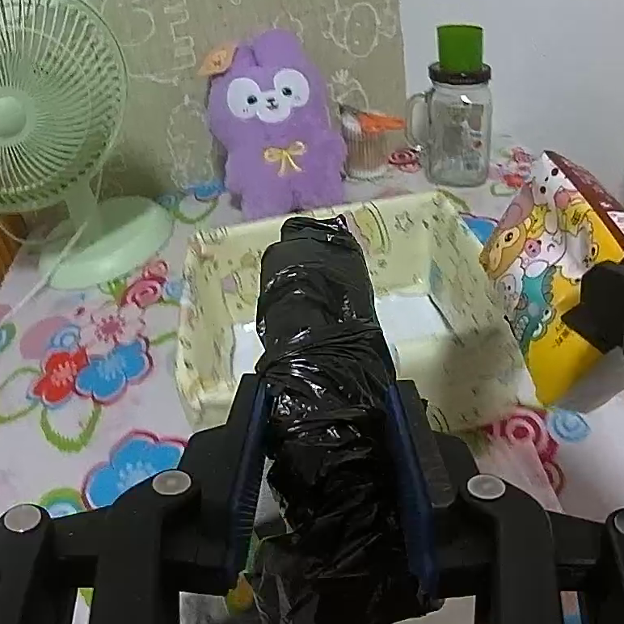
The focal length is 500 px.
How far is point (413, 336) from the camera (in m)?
0.38
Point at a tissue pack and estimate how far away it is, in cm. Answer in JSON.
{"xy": [544, 280], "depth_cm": 14.1}
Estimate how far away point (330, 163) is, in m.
0.55
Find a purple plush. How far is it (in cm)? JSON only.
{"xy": [277, 125], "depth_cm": 52.3}
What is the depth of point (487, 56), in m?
0.64
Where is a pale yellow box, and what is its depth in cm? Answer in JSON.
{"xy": [205, 327], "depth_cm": 31.4}
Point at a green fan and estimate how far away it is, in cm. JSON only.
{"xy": [14, 108], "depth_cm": 33.9}
